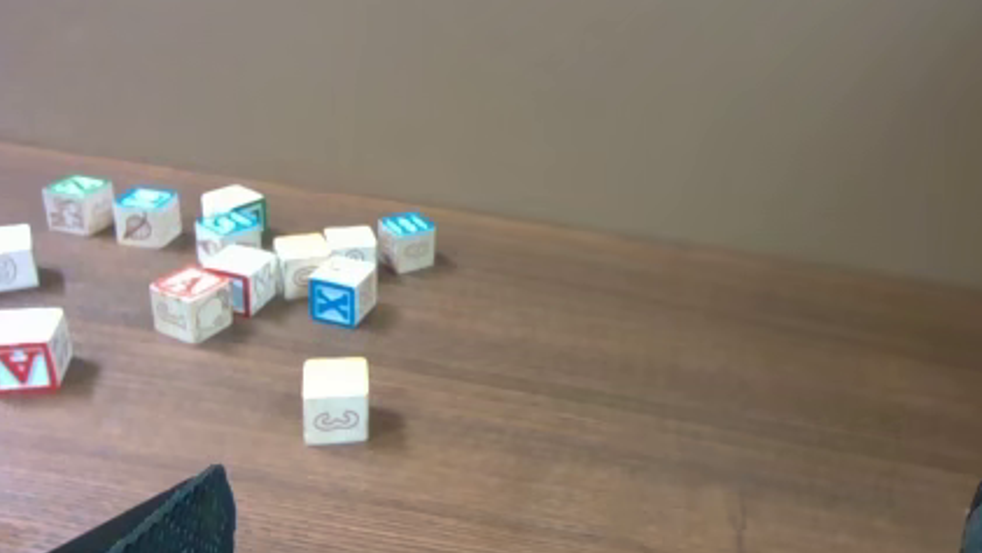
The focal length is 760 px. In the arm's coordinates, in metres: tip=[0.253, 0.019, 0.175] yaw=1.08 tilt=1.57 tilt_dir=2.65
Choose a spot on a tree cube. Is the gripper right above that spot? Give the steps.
Tree cube: pixel (24, 346)
Where the gripper would land: below the image
Offset right in the image ~ -0.258 m
Offset up in the image ~ 0.233 m
Image right, in the arm's axes = (cos(yaw), sin(yaw)) = (cos(1.08), sin(1.08)) = (0.471, 0.882)
Image up, in the arm's axes = (-sin(yaw), cos(yaw)) = (-0.882, 0.471)
Move = offset right * image right + offset up * image up = -0.258 * (0.471, 0.882) + 0.233 * (-0.882, 0.471) = (-0.327, -0.118) m
Target = tip + move = (0.253, 0.019) + (-0.327, -0.118) = (-0.074, -0.099) m
Length of the move = sqrt((-0.327)**2 + (-0.118)**2) = 0.348 m
Lined up (within 0.02 m)? 0.348 >= 0.02, so no
